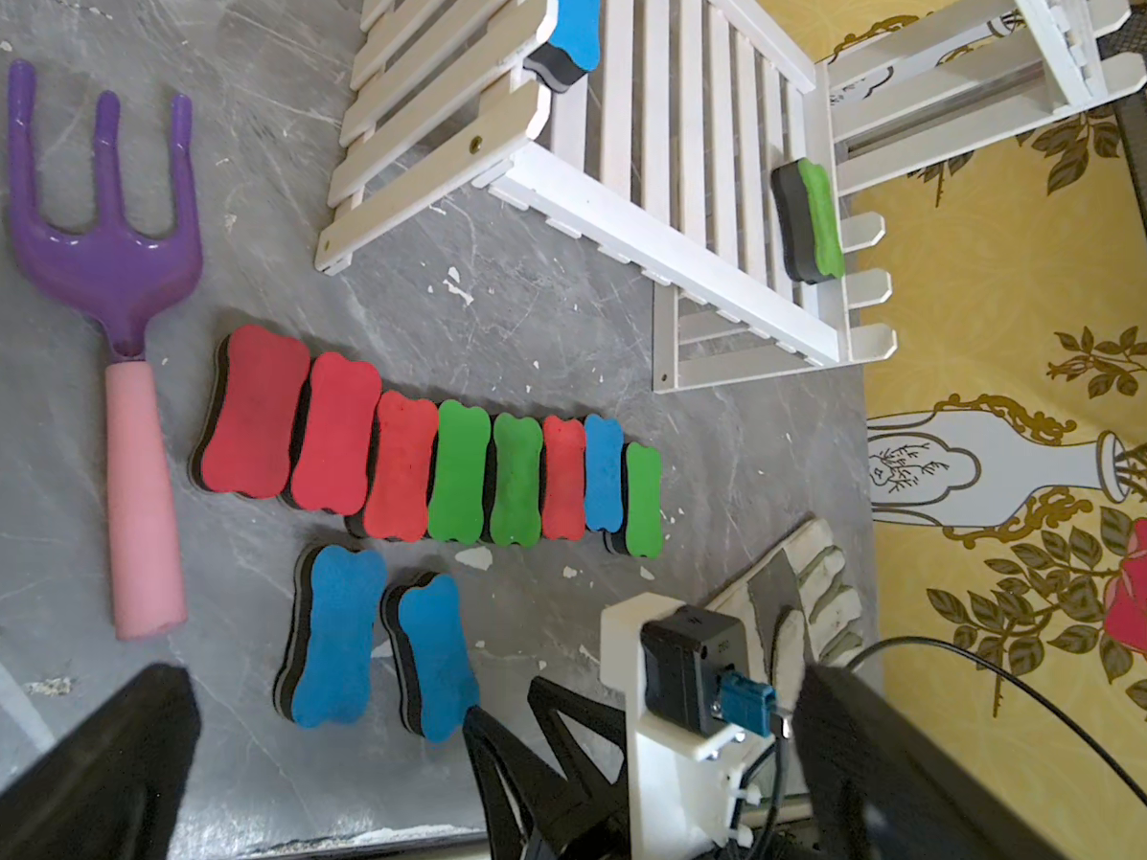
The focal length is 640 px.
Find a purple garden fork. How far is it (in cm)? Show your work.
Location: (120, 274)
Endpoints: (97, 110), (132, 638)
Size in pixels = √((132 − 97)² + (638 − 110)²) = 529 px
Physical size ≈ 20.6 cm
Depth = focal length × physical size / size in pixels = 640 × 20.6 / 529 = 24.9 cm
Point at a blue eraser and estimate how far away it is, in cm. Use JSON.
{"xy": [606, 517], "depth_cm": 42.1}
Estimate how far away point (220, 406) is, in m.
0.285
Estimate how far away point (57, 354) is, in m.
0.262
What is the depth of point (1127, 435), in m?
0.635
